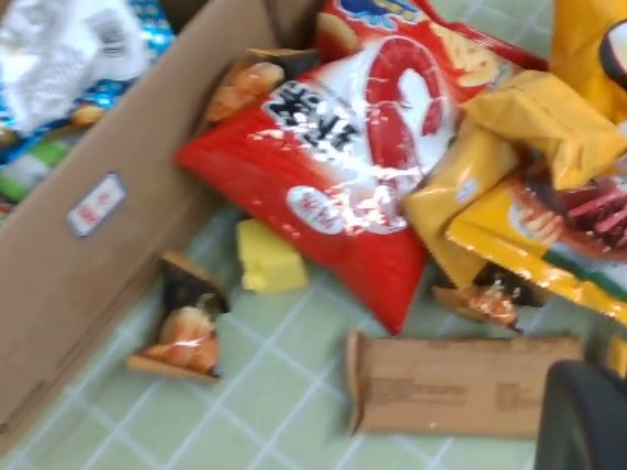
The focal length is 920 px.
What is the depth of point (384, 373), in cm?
50.6
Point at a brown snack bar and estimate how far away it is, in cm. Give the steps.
Location: (413, 387)
Edges: (461, 434), (464, 340)
Apparent span = √((464 - 461)² + (434 - 340)²) = 94 px
Actual span ≈ 5.0 cm
Depth = focal length × actual span / apparent span = 920 × 5.0 / 94 = 48.9 cm
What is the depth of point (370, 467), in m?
0.499
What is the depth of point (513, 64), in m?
0.561
